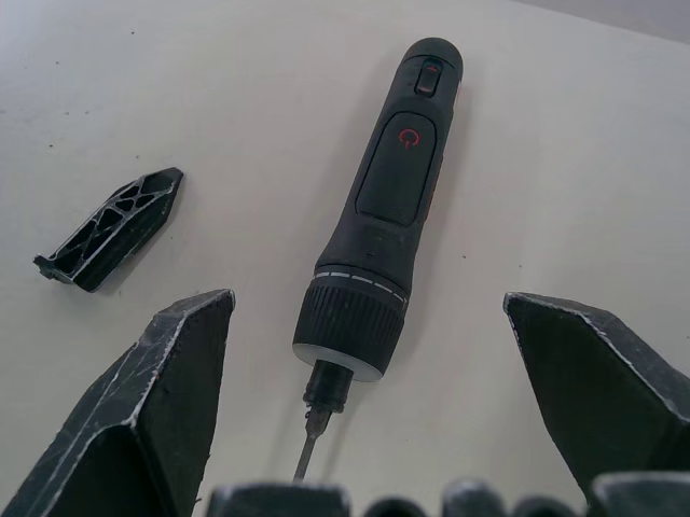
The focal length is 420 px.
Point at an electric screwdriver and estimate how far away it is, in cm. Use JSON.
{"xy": [388, 226], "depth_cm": 15.5}
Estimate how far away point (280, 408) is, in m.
0.148
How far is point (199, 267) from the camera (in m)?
0.177
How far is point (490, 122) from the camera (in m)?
0.205
